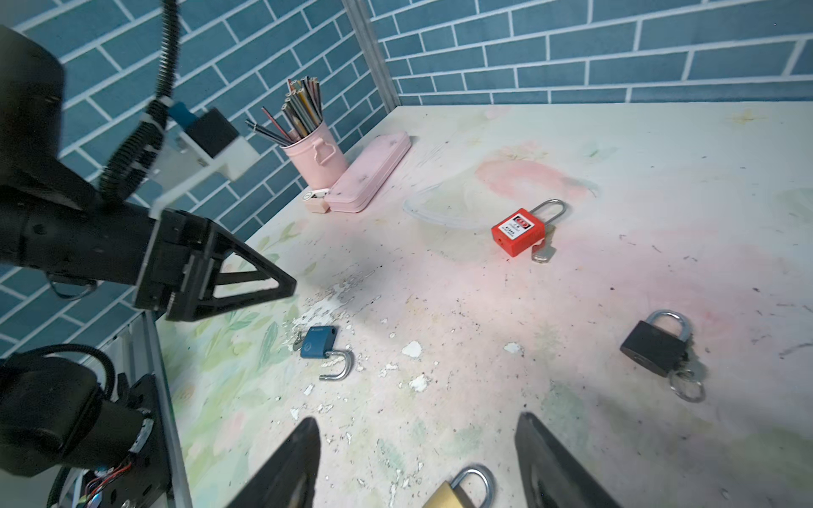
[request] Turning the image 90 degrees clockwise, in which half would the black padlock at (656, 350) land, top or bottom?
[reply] Bottom.
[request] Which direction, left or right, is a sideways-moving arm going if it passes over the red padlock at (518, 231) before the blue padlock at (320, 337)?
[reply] Left.
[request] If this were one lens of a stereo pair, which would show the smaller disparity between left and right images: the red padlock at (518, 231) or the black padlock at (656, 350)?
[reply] The red padlock.
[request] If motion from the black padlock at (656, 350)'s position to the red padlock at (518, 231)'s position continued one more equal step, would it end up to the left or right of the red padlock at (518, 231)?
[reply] Left.
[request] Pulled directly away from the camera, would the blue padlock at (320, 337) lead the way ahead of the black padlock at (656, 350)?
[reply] Yes.
